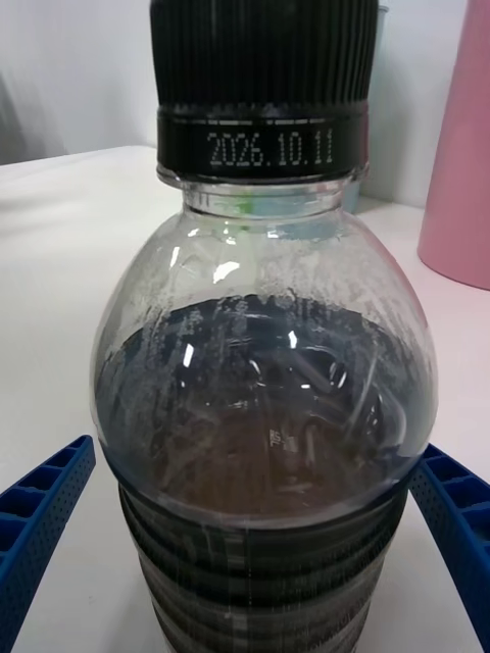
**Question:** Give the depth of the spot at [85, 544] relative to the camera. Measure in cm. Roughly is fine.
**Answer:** Roughly 17 centimetres.

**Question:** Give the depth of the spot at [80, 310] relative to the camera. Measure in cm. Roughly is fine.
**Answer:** It's roughly 34 centimetres from the lens.

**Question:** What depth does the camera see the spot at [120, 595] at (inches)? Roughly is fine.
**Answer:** Looks like 6 inches.

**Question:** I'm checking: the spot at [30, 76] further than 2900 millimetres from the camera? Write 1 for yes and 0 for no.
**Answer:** 0

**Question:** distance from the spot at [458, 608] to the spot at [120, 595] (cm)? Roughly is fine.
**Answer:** My estimate is 13 centimetres.

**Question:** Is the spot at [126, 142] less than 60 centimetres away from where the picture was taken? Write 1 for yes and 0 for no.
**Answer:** 0

